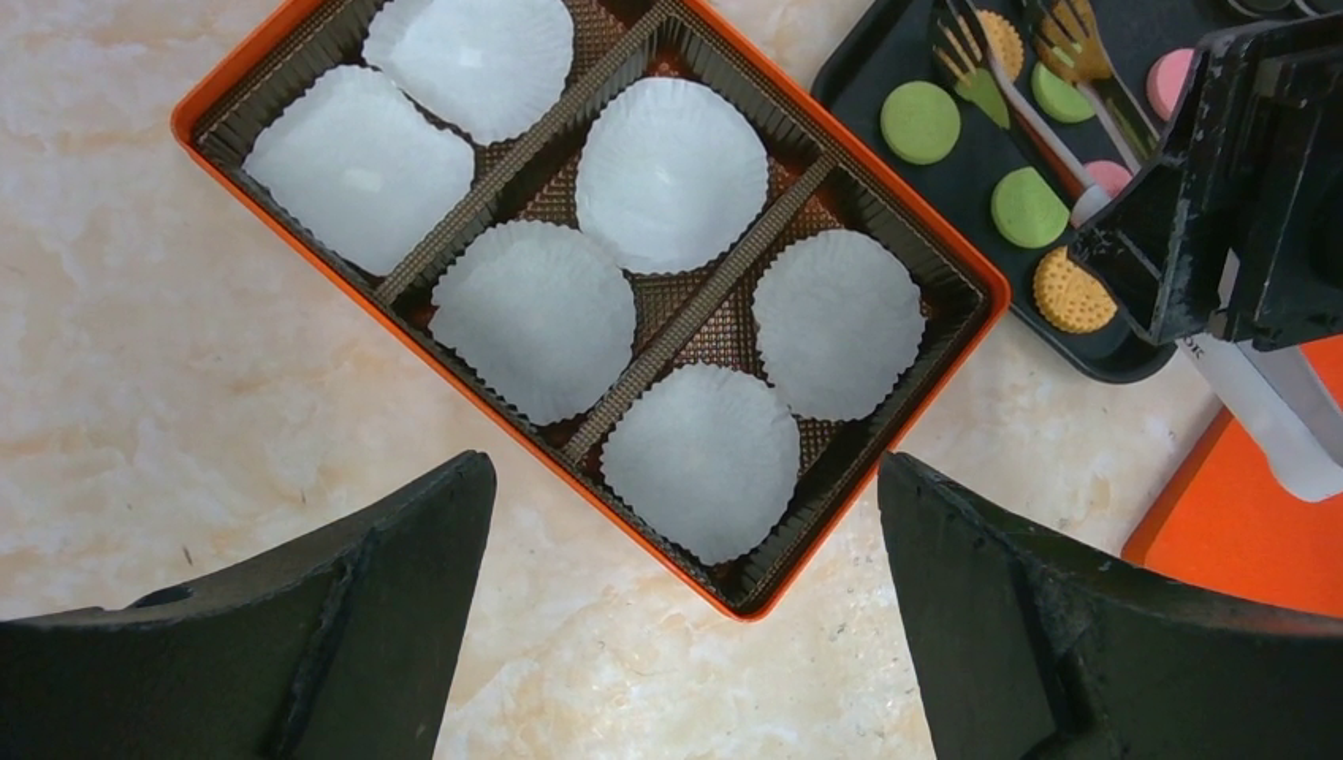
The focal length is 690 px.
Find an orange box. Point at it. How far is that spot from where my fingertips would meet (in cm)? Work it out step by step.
Where the fingertips would meet: pixel (683, 469), depth ≈ 14.9 cm
Orange box: pixel (640, 38), depth ≈ 31.4 cm
Ahead = object depth − fingertip depth = 31.4 − 14.9 = 16.5 cm
Right of the fingertips ≈ -2.0 cm
Down from the fingertips ≈ -17.7 cm
Straight-line distance = √(ahead² + right² + down²) = √(16.5² + (-2.0)² + (-17.7)²) = 24.3 cm
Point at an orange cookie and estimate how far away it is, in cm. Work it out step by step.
Position in the image: (1074, 301)
Edge pixels: (1037, 266), (1100, 327)
Size in pixels = √((1100 − 1037)² + (327 − 266)²) = 88 px
Actual size ≈ 4.8 cm
Distance = focal length × actual size / size in pixels = 690 × 4.8 / 88 = 37.6 cm
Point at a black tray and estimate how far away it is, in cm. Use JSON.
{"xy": [879, 59], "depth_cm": 37.8}
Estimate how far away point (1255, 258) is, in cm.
20.5
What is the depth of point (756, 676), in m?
0.342
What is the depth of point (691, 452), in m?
0.329
